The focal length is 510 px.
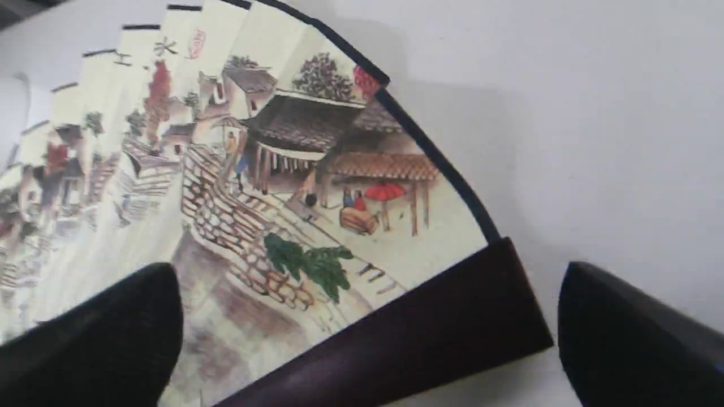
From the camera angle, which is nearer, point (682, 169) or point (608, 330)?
point (608, 330)

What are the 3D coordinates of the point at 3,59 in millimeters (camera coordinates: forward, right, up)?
(569, -401, 130)

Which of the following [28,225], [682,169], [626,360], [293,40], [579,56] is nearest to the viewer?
[626,360]

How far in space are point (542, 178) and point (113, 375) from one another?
115 mm

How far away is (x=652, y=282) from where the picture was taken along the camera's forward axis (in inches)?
4.85

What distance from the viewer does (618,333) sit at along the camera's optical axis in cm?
9.4

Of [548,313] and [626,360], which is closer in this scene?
[626,360]

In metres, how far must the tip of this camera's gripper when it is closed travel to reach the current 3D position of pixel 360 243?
0.049

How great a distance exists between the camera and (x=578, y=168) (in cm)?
14.1

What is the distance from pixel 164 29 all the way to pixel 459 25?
199 mm

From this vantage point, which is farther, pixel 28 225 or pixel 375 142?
pixel 28 225

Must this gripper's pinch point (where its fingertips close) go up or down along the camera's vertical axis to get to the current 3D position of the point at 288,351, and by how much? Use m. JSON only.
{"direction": "down", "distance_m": 0.031}

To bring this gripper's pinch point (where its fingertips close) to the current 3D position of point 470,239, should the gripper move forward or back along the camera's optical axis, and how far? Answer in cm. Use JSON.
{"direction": "forward", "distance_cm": 2.8}

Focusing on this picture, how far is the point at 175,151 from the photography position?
25.8 centimetres

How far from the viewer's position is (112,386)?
91mm

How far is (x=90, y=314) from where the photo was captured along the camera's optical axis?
3.50 inches

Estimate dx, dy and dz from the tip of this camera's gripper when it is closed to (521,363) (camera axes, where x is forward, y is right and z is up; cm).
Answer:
(1.9, 4.2, -2.1)

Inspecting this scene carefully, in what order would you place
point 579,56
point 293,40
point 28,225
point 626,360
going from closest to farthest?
point 626,360
point 579,56
point 293,40
point 28,225

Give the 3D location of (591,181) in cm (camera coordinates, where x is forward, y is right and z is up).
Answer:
(13.8, 6.0, -0.1)

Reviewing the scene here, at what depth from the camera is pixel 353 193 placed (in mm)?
175

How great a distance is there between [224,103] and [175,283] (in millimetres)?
140

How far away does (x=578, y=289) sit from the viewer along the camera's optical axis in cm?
10.8

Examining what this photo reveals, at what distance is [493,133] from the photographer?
0.159 m

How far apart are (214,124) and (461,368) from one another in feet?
0.527

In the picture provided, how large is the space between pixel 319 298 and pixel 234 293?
0.043 metres

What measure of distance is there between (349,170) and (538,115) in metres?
0.065

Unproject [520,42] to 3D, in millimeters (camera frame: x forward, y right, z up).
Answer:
(161, 49, 42)
